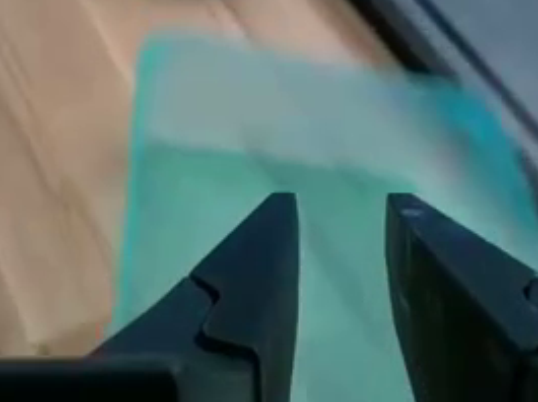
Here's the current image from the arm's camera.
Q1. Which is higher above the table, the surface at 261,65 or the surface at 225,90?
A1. the surface at 261,65

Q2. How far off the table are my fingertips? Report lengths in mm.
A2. 185 mm

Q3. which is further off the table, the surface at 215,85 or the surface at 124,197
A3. the surface at 215,85

